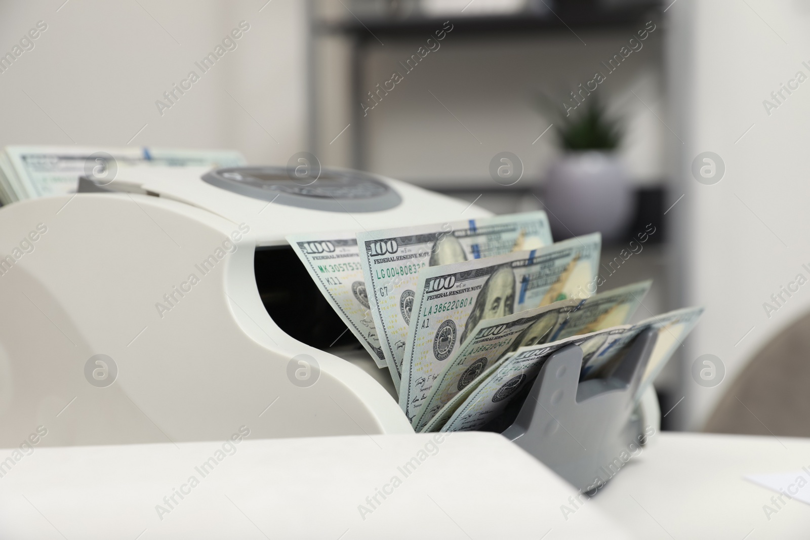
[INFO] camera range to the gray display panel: 0.571m
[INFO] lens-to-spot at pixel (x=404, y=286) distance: 0.477m
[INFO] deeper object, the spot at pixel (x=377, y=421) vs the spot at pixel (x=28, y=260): the spot at pixel (x=28, y=260)
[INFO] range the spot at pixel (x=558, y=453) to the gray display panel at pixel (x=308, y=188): 0.205m
